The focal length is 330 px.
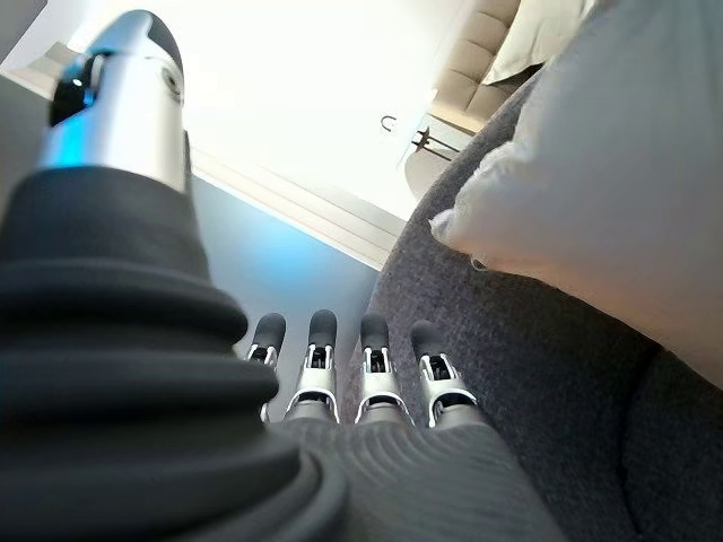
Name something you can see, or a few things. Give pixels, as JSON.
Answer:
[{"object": "cushion", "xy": [610, 192]}]

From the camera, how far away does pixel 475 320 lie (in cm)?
41.2

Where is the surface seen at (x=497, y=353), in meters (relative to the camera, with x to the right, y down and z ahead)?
(0.192, 0.090, 0.389)

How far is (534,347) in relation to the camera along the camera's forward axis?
14.96 inches

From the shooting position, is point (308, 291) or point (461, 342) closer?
point (461, 342)

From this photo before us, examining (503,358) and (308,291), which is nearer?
(503,358)

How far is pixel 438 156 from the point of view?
4.789 ft

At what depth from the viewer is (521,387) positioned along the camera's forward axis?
14.56 inches

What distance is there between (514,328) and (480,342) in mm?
42

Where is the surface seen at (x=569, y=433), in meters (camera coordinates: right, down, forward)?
(0.244, 0.160, 0.343)

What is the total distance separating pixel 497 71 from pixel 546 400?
1.653 metres

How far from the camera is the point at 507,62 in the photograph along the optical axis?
1508 mm

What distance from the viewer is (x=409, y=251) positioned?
19.02 inches

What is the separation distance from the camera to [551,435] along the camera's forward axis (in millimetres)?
344

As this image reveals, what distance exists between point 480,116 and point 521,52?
12.86 inches

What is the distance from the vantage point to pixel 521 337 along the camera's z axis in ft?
1.269

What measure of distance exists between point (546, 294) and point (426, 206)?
196 millimetres

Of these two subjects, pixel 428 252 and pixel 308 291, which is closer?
pixel 428 252
